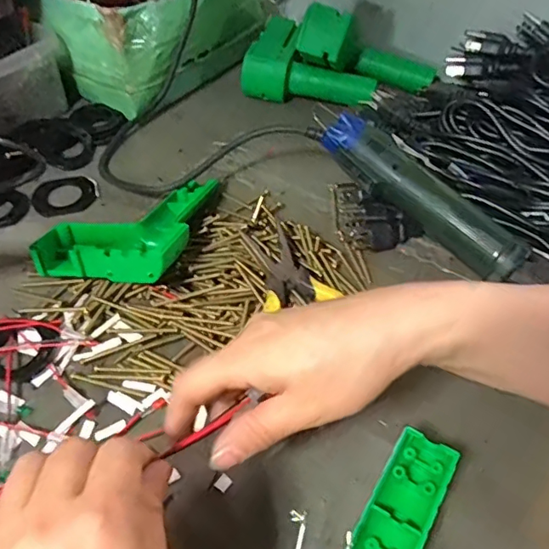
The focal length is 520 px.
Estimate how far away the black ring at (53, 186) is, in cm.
50.6
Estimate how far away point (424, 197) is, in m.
0.418
